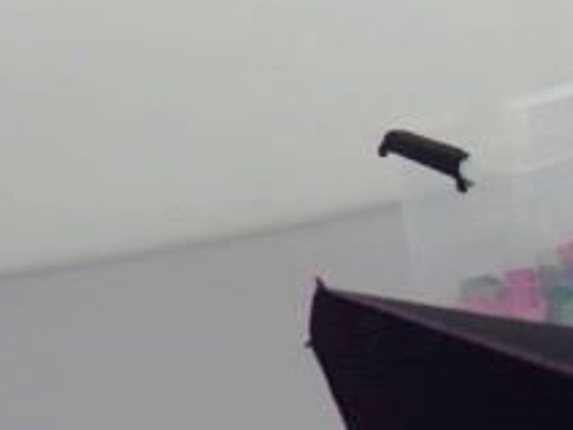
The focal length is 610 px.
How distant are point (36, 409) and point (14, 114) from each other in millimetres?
392

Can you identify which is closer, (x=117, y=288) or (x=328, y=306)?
(x=328, y=306)

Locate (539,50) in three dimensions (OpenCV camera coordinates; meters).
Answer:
(0.390, -0.227, 0.843)

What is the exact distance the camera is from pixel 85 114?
2.354 feet

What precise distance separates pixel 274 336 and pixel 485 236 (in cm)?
24.4

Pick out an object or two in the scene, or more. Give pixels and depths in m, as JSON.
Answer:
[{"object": "container", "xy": [550, 190], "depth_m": 0.341}]

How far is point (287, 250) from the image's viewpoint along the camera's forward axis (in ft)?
2.464

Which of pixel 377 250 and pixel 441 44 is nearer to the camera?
pixel 377 250

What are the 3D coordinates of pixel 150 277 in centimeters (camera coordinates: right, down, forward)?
(-16.1, 7.5, 71.8)

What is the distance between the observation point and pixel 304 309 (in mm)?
606

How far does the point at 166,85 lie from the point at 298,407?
44.0 cm

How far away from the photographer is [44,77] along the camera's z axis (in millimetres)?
692

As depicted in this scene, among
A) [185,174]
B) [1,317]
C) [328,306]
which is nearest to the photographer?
[328,306]

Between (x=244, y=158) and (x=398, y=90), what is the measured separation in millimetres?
227

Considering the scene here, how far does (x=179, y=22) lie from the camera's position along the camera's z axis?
2.335 feet

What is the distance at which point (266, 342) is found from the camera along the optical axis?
0.556m

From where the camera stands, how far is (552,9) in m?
0.830

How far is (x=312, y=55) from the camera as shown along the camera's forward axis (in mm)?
764
